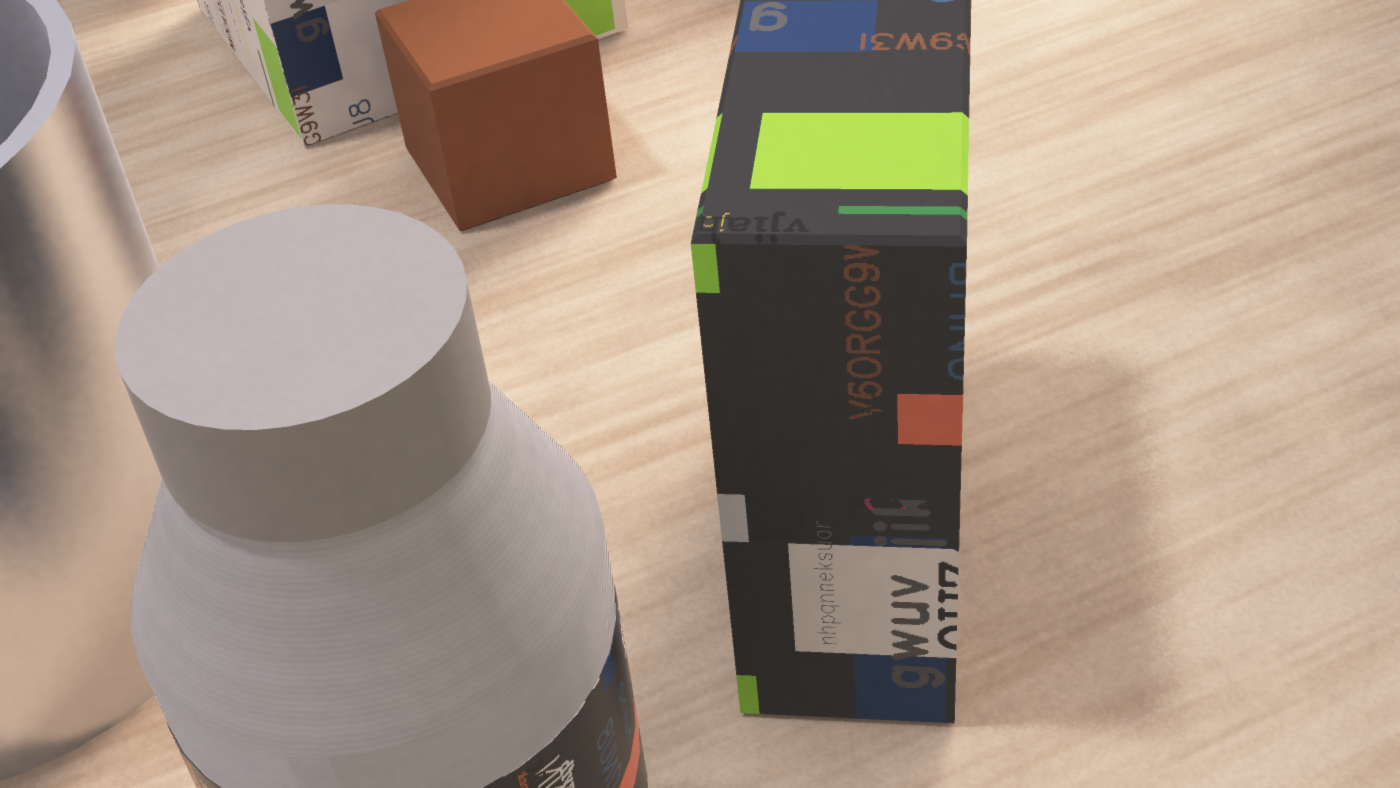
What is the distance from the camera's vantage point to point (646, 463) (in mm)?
280

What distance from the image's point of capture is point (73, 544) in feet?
0.76

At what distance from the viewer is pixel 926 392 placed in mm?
198

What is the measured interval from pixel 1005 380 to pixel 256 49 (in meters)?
0.17

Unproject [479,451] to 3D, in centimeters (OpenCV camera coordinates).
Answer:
(-2.0, 0.5, 15.6)

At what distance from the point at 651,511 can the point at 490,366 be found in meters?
0.05

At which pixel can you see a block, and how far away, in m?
[498,102], 0.316 m

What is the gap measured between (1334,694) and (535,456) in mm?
128

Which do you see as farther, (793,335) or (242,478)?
(793,335)

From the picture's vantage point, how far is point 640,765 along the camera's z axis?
19.2 cm

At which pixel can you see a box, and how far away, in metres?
[839, 351], 0.195 metres

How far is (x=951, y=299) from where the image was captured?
0.19 metres

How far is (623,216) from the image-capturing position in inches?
13.00

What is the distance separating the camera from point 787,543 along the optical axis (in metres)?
0.22

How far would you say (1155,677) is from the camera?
24.1cm

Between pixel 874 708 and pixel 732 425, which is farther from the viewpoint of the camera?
pixel 874 708

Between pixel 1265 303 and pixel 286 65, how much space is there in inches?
7.41

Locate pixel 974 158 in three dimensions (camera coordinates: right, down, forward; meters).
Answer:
(0.052, -0.045, 0.335)
